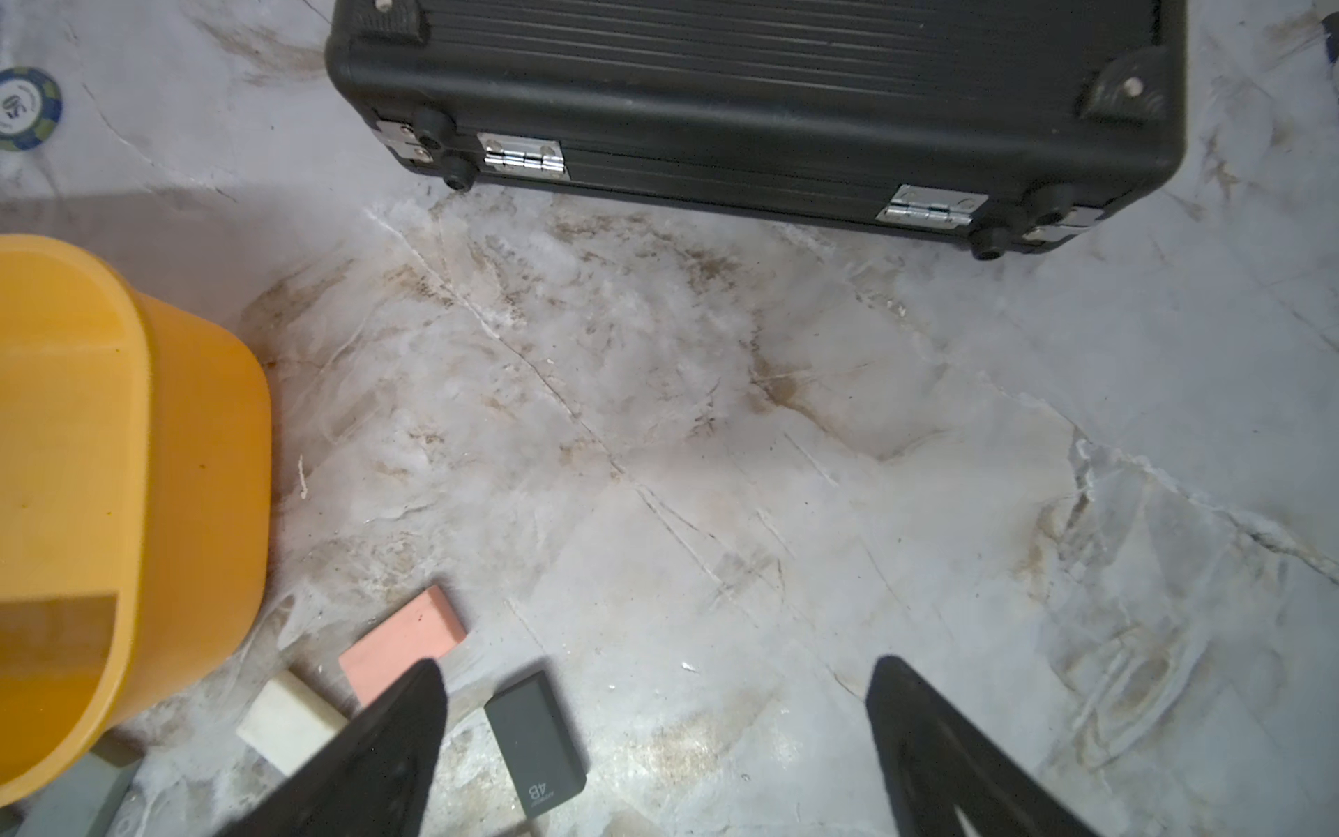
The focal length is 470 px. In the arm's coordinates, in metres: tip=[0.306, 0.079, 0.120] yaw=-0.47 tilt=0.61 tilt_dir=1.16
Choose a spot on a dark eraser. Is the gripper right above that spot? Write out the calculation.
Dark eraser: at (532, 734)
Spot straight below the gripper: (672, 582)
Gap right in the picture ≈ -0.055 m
Gap up in the picture ≈ -0.053 m
Picture right, in the arm's axes = (cos(yaw), sin(yaw)) = (cos(-0.47), sin(-0.47)) = (0.892, -0.453)
Picture up, in the arm's axes = (-sin(yaw), cos(yaw)) = (0.453, 0.892)
Move = gap right × picture right + gap up × picture up = -0.055 × (0.892, -0.453) + (-0.053) × (0.453, 0.892) = (-0.073, -0.022) m
New position = tip + move = (0.306, 0.079) + (-0.073, -0.022) = (0.233, 0.057) m
Length of the move = √((-0.073)² + (-0.022)²) = 0.076 m
Lined up (within 0.02 m)? 0.076 ≥ 0.02, so no
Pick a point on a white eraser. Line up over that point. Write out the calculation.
White eraser: at (290, 725)
Spot straight below the gripper: (672, 582)
Gap right in the picture ≈ -0.152 m
Gap up in the picture ≈ -0.052 m
Picture right, in the arm's axes = (cos(yaw), sin(yaw)) = (cos(-0.47), sin(-0.47)) = (0.892, -0.453)
Picture up, in the arm's axes = (-sin(yaw), cos(yaw)) = (0.453, 0.892)
Move = gap right × picture right + gap up × picture up = -0.152 × (0.892, -0.453) + (-0.052) × (0.453, 0.892) = (-0.159, 0.022) m
New position = tip + move = (0.306, 0.079) + (-0.159, 0.022) = (0.147, 0.101) m
Length of the move = √((-0.159)² + 0.022²) = 0.161 m
Lined up before moving (within 0.02 m)? 0.161 ≥ 0.02, so no
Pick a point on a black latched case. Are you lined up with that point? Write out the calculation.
Black latched case: at (978, 123)
Spot straight below the gripper: (672, 582)
Gap right in the picture ≈ 0.102 m
Gap up in the picture ≈ 0.148 m
Picture right, in the arm's axes = (cos(yaw), sin(yaw)) = (cos(-0.47), sin(-0.47)) = (0.892, -0.453)
Picture up, in the arm's axes = (-sin(yaw), cos(yaw)) = (0.453, 0.892)
Move = gap right × picture right + gap up × picture up = 0.102 × (0.892, -0.453) + 0.148 × (0.453, 0.892) = (0.158, 0.086) m
New position = tip + move = (0.306, 0.079) + (0.158, 0.086) = (0.464, 0.165) m
Length of the move = √(0.158² + 0.086²) = 0.180 m
Lined up (within 0.02 m)? 0.180 ≥ 0.02, so no
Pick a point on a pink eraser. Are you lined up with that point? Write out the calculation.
Pink eraser: at (420, 632)
Spot straight below the gripper: (672, 582)
Gap right in the picture ≈ -0.102 m
Gap up in the picture ≈ -0.017 m
Picture right, in the arm's axes = (cos(yaw), sin(yaw)) = (cos(-0.47), sin(-0.47)) = (0.892, -0.453)
Picture up, in the arm's axes = (-sin(yaw), cos(yaw)) = (0.453, 0.892)
Move = gap right × picture right + gap up × picture up = -0.102 × (0.892, -0.453) + (-0.017) × (0.453, 0.892) = (-0.099, 0.031) m
New position = tip + move = (0.306, 0.079) + (-0.099, 0.031) = (0.207, 0.110) m
Length of the move = √((-0.099)² + 0.031²) = 0.104 m
Lined up (within 0.02 m)? 0.104 ≥ 0.02, so no
